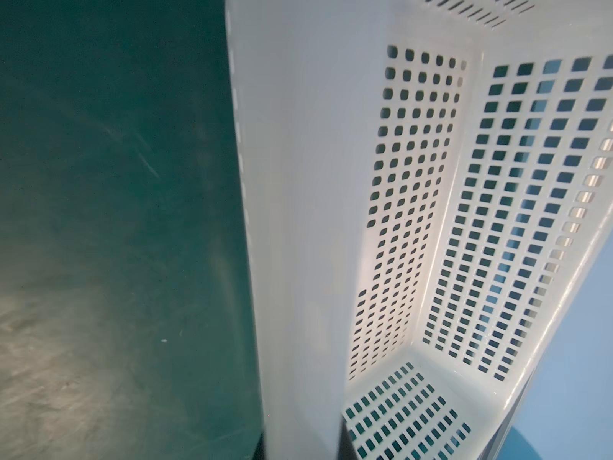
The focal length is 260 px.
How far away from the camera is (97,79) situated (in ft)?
0.31

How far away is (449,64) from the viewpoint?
17.4cm

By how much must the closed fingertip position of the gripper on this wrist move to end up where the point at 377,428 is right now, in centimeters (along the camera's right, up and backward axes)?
(6.1, -10.1, -11.8)

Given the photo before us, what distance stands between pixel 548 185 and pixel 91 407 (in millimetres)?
306

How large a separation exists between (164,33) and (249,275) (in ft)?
0.37

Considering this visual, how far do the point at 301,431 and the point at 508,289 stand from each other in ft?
0.72

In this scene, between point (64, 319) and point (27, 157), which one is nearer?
point (27, 157)

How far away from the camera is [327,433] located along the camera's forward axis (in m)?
0.07

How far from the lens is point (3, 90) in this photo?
3.25 inches

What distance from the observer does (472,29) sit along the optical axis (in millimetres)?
168

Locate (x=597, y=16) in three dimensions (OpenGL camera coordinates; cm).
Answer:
(15.6, 10.7, -14.4)

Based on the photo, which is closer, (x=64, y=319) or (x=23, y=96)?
(x=23, y=96)

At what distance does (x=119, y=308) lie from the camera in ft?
0.40

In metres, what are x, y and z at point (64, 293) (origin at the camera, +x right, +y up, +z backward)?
(-0.104, -0.026, -0.108)

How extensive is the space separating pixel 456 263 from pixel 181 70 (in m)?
0.24

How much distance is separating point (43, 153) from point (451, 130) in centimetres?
23.3

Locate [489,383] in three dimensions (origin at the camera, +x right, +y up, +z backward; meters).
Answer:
(0.172, -0.135, -0.239)

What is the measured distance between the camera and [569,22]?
152mm

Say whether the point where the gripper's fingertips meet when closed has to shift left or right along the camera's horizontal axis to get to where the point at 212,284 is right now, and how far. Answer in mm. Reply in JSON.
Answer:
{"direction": "left", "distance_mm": 52}

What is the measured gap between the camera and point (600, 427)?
38.7 centimetres

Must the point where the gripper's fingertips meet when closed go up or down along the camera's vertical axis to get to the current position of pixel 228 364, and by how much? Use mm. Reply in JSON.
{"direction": "down", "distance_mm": 31}

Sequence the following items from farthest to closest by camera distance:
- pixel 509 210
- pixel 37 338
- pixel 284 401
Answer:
1. pixel 509 210
2. pixel 37 338
3. pixel 284 401

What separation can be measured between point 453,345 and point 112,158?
0.30m

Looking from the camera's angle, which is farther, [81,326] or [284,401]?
[81,326]

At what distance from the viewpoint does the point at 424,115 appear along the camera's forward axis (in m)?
0.18

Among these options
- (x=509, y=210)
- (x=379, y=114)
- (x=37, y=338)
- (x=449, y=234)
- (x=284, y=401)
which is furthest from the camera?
(x=449, y=234)

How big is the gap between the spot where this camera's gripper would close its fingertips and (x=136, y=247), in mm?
93
